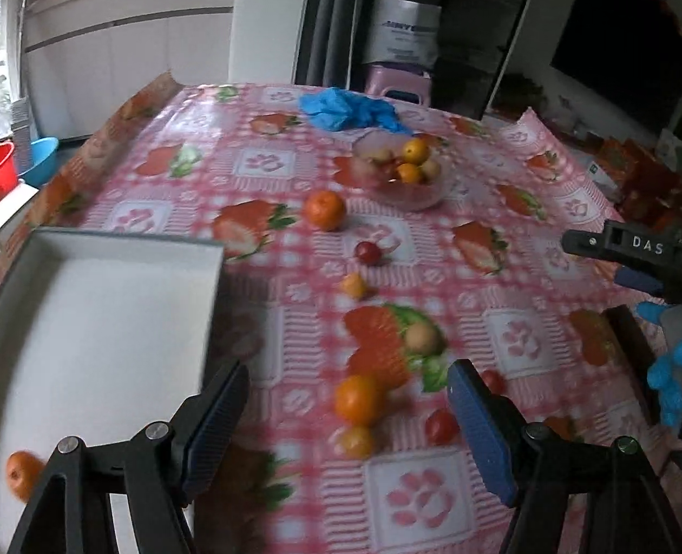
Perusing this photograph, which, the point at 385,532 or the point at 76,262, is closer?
the point at 385,532

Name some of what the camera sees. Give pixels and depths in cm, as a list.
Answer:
- white bag (404,33): 107.9 cm

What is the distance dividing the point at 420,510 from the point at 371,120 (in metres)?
0.545

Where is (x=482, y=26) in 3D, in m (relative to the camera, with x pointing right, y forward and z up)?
(0.761, 1.322, 1.372)

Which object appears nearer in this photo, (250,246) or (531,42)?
(250,246)

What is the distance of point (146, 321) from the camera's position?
231 mm

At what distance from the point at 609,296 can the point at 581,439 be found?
0.244m

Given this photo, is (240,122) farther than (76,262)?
Yes

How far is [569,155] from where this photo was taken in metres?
0.503

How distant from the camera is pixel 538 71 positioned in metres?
1.642

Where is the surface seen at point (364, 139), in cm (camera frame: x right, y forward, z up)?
(2.8, 38.7, 16.9)

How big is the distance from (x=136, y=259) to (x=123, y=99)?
150.0 cm

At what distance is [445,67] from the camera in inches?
59.43

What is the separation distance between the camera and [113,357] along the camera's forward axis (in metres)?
0.205

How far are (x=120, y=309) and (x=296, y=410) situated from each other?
0.540 feet

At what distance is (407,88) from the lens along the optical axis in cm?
124.6

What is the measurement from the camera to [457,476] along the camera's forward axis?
0.198m

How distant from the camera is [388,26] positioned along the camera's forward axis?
3.469ft
